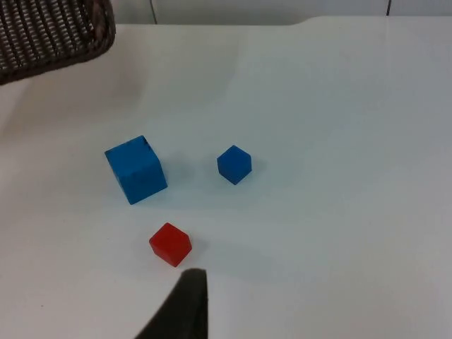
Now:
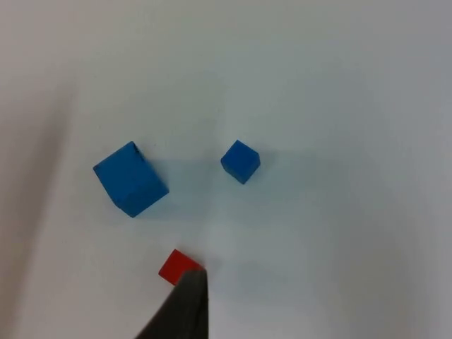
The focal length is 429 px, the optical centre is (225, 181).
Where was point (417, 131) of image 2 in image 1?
[387, 153]
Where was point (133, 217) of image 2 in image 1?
[132, 204]
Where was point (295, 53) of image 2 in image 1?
[287, 95]
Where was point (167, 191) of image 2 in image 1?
[166, 186]
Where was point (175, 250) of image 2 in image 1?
[167, 223]
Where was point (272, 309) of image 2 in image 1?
[253, 284]
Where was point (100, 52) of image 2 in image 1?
[123, 86]
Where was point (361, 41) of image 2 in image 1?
[341, 90]
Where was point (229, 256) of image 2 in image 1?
[216, 239]
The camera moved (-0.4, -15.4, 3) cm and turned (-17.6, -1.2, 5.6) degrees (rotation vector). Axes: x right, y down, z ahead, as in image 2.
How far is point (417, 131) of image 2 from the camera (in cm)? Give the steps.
Match in image 1: (387, 153)
Lens distortion: small
Corrected for the turn = (387, 153) rotated by (17.6, 1.2, -5.6) degrees = (400, -5)
Shift in y = -5 − 131 = -136 px
Pixels from centre = -5 − 181 = -186 px
Depth = (focal length × move down − pixels from centre × move ahead) / shift = (429 × (-15.4) − (-186) × 3) / (-136) = (-6606.6 − (-558)) / (-136) = -6048.6 / (-136) = 44.5 cm
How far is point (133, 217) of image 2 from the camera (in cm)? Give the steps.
Match in image 1: (132, 204)
Lens distortion: small
Corrected for the turn = (132, 204) rotated by (17.6, 1.2, -5.6) degrees = (135, 79)
Shift in y = 79 − 217 = -138 px
Pixels from centre = 79 − 181 = -102 px
Depth = (focal length × move down − pixels from centre × move ahead) / shift = (429 × (-15.4) − (-102) × 3) / (-138) = (-6606.6 − (-306)) / (-138) = -6300.6 / (-138) = 45.7 cm
